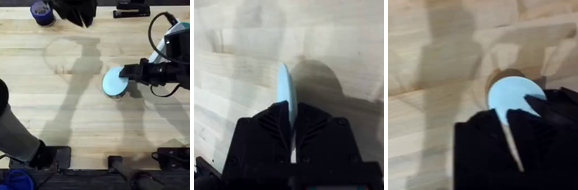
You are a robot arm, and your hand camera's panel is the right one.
1. Check: point 552,117 nearer than 50 centimeters to camera? Format: JSON
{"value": true}
2. Please report the distance between the lens and the plate at 513,97. [cm] Format: JSON
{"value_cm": 43.4}
3. Is point 396,5 in excess of 20 centimeters from the lens? Format: JSON
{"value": true}
4. Is point 458,52 out past 30 centimeters from the camera? Format: JSON
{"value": true}
5. please estimate depth for point 464,109
[cm] Format: JSON
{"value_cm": 44.0}
6. I'd like the distance from the camera to point 466,54. [cm] Format: JSON
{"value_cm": 40.0}
